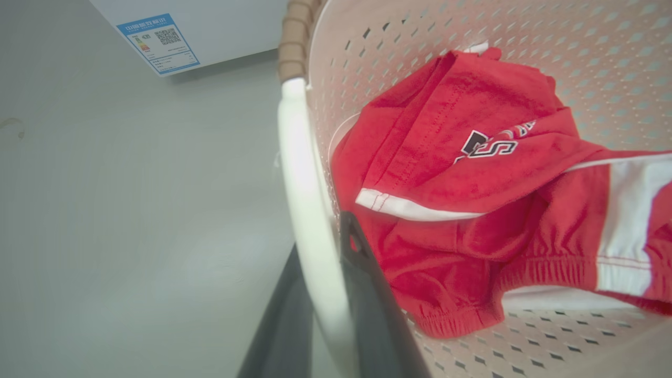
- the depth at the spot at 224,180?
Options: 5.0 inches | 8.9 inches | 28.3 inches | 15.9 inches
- 15.9 inches
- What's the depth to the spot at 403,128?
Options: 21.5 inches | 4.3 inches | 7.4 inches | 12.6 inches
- 7.4 inches
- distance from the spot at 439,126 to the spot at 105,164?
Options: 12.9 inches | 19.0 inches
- 19.0 inches
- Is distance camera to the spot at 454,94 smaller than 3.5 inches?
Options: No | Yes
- No
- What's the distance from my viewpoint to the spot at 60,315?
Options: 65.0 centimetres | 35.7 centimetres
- 35.7 centimetres
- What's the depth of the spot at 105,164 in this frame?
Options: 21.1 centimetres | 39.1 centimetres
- 39.1 centimetres
